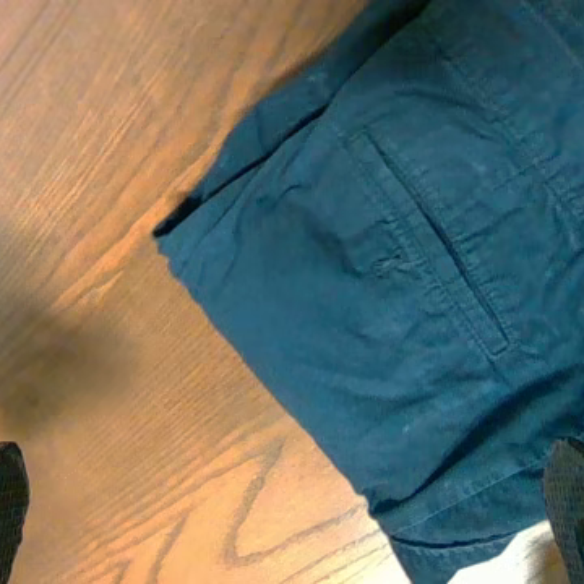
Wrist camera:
Question: Left or right of the claw is the garment seen at (485, 260)?
Answer: Right, I think.

Question: Along the approach vector, what's the offset from the TCP to the garment seen at (485, 260)?
Answer: 6.8 inches.

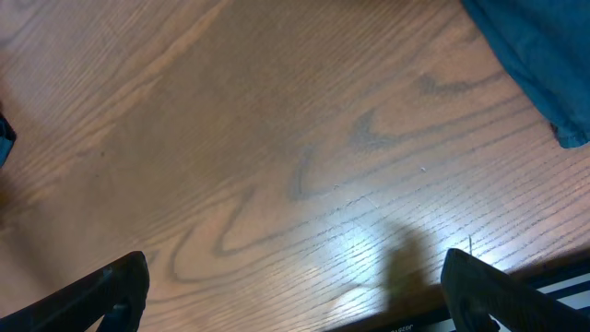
Question: Left or right of the claw is the garment seen at (536, 30)?
Answer: Right, I think.

Question: Along the approach vector, what's the offset from the TCP to the garment seen at (536, 30)?
Answer: 7.2 inches.

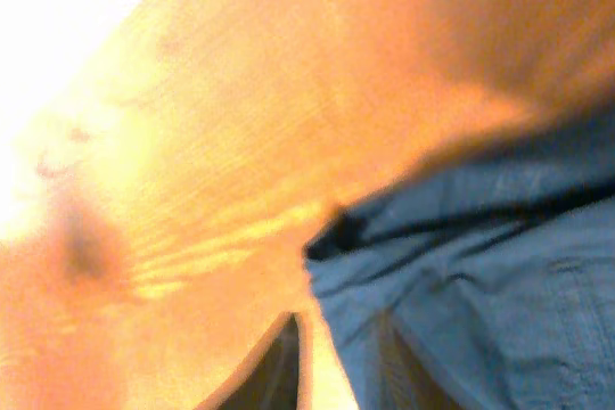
Question: Left or right of the claw is the garment seen at (524, 256)?
Answer: Right, I think.

Question: Along the approach vector, what's the offset from the TCP to the garment seen at (524, 256)?
Answer: 3.2 inches.

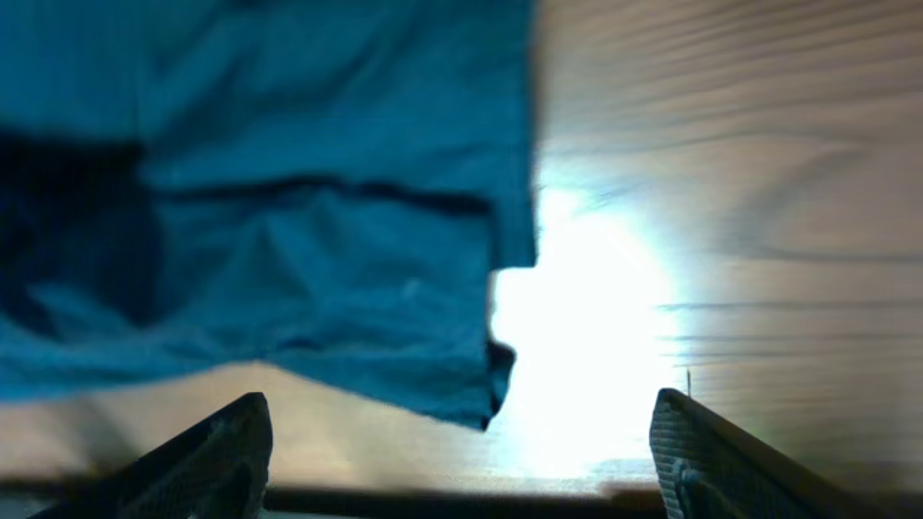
Question: Left or right of the claw is the garment seen at (267, 149)?
Answer: Left, I think.

Question: Along the approach vector, what's the offset from the TCP to the garment seen at (267, 149)?
Answer: 6.3 inches.

